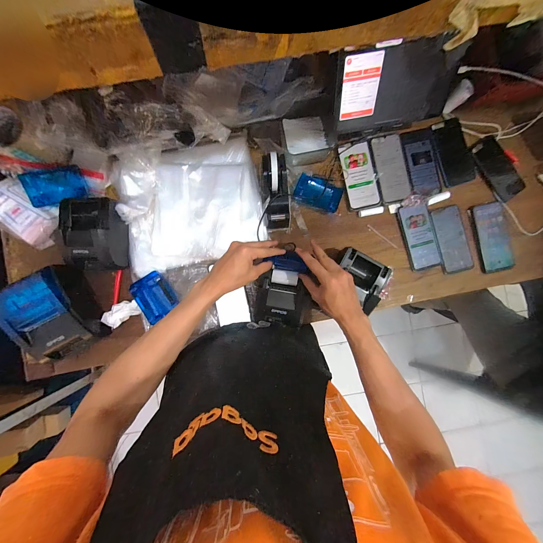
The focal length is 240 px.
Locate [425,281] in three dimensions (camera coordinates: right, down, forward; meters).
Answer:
(0.385, 0.026, 0.592)

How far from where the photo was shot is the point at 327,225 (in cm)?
58.9

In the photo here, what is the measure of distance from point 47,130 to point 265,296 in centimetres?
52.2

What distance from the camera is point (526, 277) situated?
0.544 metres

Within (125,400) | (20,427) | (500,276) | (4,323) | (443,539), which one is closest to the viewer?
(443,539)

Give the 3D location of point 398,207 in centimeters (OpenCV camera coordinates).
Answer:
(31.2, -15.7, 58.4)

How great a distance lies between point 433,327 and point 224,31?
147.5cm

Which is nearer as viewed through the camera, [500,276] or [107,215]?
[107,215]

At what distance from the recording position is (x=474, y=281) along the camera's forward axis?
1.950ft

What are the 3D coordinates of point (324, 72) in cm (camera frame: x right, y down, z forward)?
(10.7, -40.5, 48.3)

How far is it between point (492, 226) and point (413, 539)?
2.233 ft

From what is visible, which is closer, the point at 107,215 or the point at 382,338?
the point at 107,215

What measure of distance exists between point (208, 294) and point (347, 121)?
1.571 ft

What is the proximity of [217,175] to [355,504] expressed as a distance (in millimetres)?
569

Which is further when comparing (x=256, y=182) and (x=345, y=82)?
(x=256, y=182)

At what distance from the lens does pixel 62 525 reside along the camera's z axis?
0.194 m

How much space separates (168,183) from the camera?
1.751ft

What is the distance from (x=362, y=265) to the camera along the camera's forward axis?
1.801ft

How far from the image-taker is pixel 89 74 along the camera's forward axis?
0.754 ft

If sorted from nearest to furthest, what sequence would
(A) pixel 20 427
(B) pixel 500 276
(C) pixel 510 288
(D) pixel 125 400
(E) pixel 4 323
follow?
(D) pixel 125 400, (E) pixel 4 323, (B) pixel 500 276, (A) pixel 20 427, (C) pixel 510 288

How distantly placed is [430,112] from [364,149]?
169 mm

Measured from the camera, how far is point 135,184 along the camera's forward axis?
528 millimetres

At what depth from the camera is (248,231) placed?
553 mm
